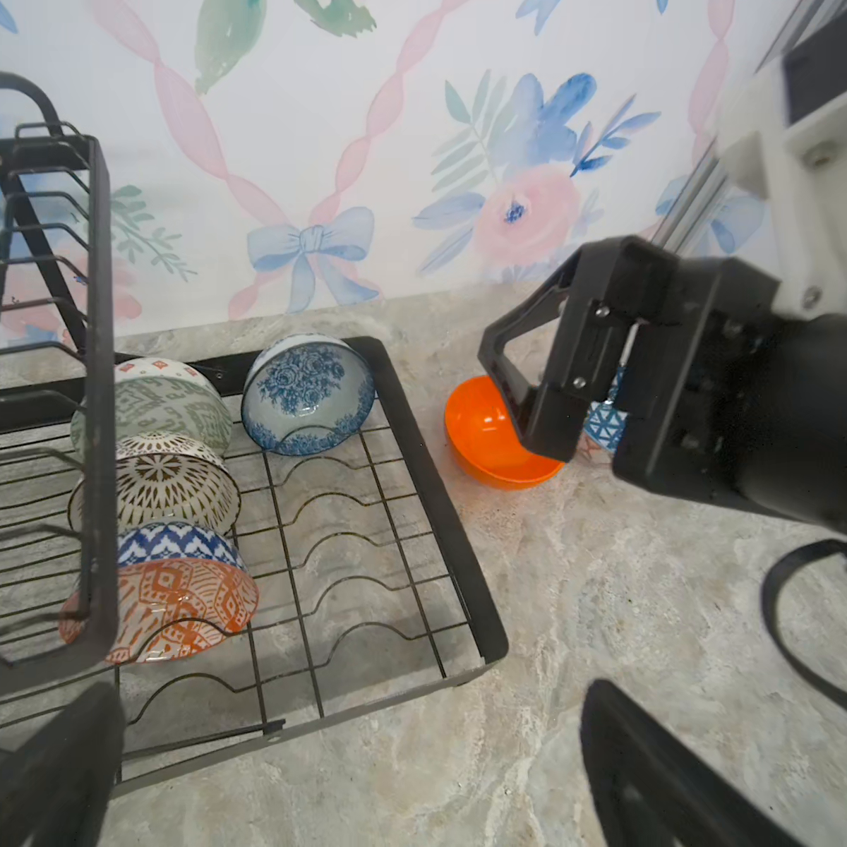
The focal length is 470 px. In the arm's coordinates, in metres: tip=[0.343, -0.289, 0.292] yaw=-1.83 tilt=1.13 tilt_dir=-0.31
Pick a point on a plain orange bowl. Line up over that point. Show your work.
Plain orange bowl: at (512, 474)
Going straight down, the gripper lands at: (307, 796)
Gap right in the image ≈ 0.174 m
Gap up in the image ≈ 0.220 m
Image right, in the arm's axes = (cos(yaw), sin(yaw)) = (cos(-1.83), sin(-1.83)) = (-0.256, -0.967)
Image up, in the arm's axes = (-sin(yaw), cos(yaw)) = (0.967, -0.256)
Move = gap right * image right + gap up * image up = 0.174 * (-0.256, -0.967) + 0.220 * (0.967, -0.256) = (0.168, -0.225) m
Goal = tip + move = (0.343, -0.289) + (0.168, -0.225) = (0.511, -0.514) m
Distance to move = sqrt(0.168^2 + (-0.225)^2) = 0.281 m
Lined up to begin with (within 0.02 m)? 0.281 >= 0.02, so no
